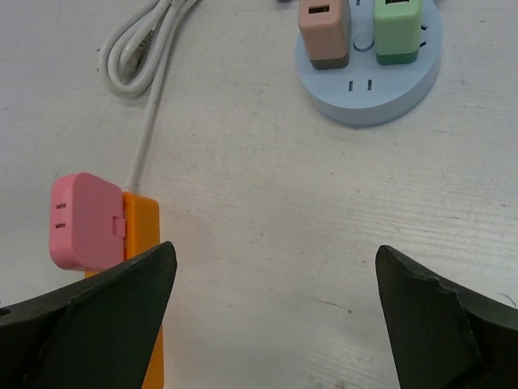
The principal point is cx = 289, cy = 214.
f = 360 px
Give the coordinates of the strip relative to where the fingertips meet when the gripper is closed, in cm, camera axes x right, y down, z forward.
(-11.1, -0.7, 13.5)
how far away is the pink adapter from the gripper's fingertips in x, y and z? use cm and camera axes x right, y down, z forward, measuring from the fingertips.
(-12.8, -1.3, 8.0)
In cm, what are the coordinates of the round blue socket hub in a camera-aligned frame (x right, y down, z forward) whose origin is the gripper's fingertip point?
(5.7, -9.5, 8.5)
